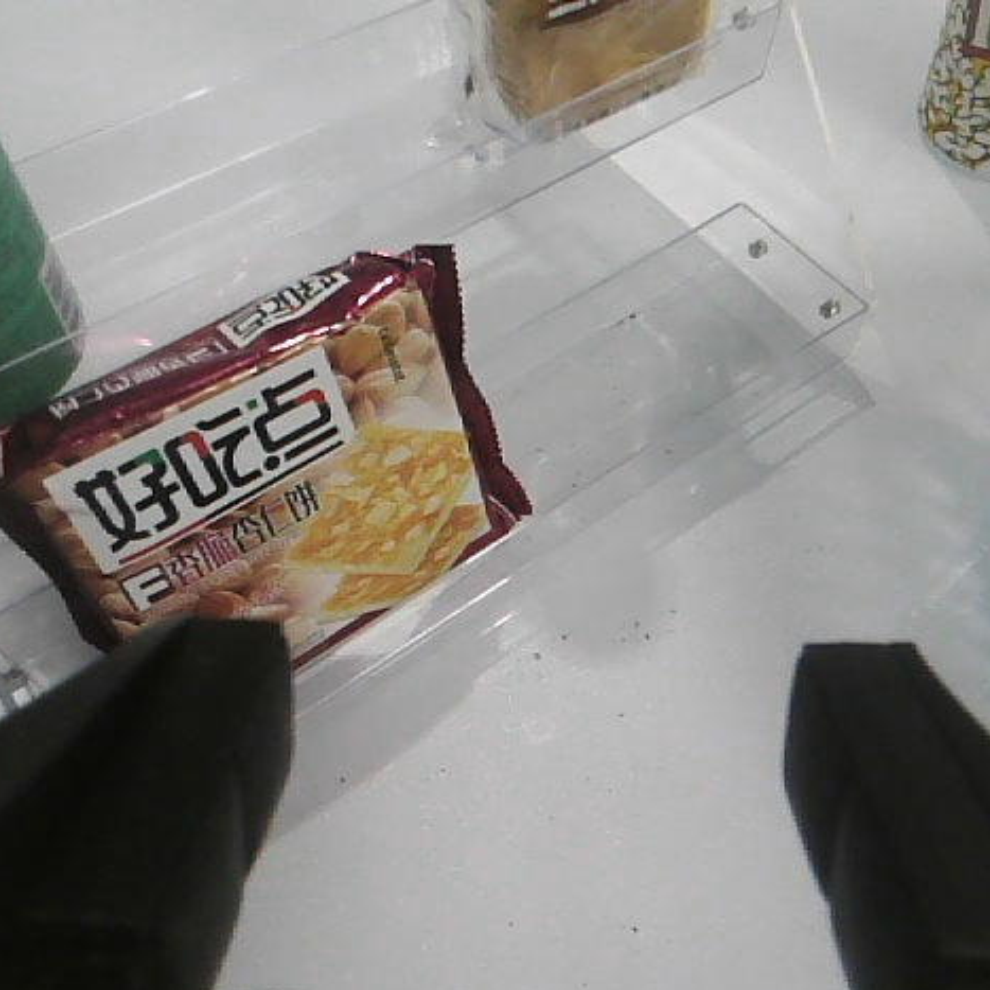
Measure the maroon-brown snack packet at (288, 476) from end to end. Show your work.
Real size ≈ 13.6 cm
Opposite edges: (59, 589), (474, 385)
Apparent size = √((474 − 59)² + (589 − 385)²) = 462 px
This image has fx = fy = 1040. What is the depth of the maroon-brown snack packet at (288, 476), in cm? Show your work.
Distance from the camera = focal length × real size / apparent size = 1040 × 13.6 / 462 = 30.6 cm
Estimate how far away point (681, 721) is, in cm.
36.5
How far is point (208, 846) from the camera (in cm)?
8.5
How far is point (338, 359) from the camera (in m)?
0.30
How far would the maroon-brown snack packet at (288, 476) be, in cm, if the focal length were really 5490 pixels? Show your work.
Distance from the camera = focal length × real size / apparent size = 5490 × 13.6 / 462 = 161.6 cm
